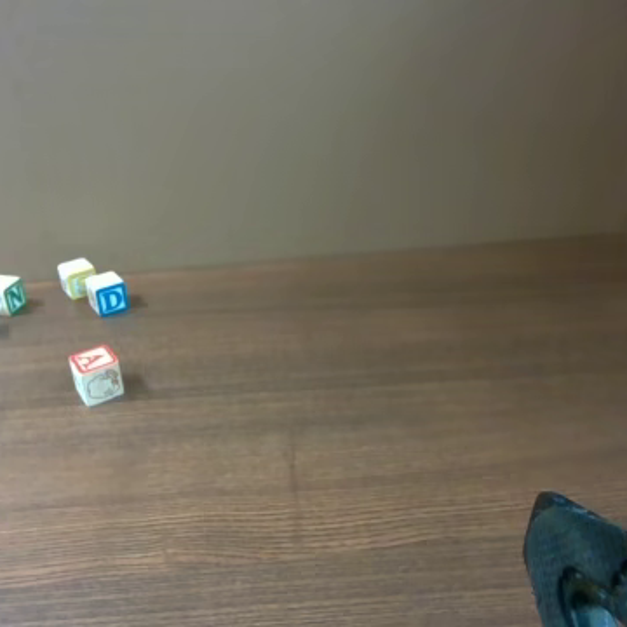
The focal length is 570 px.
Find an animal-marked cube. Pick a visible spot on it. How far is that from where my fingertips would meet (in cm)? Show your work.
Where the fingertips would meet: pixel (253, 519), depth ≈ 9.5 cm
Animal-marked cube: pixel (94, 364), depth ≈ 42.0 cm
Ahead = object depth - fingertip depth = 42.0 - 9.5 = 32.5 cm
Right of the fingertips ≈ -11.8 cm
Down from the fingertips ≈ 0.5 cm
Total distance = √(ahead² + right² + down²) = √(32.5² + (-11.8)² + 0.5²) = 34.6 cm
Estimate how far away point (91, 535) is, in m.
0.319
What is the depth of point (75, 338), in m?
0.513
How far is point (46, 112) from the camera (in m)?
0.543
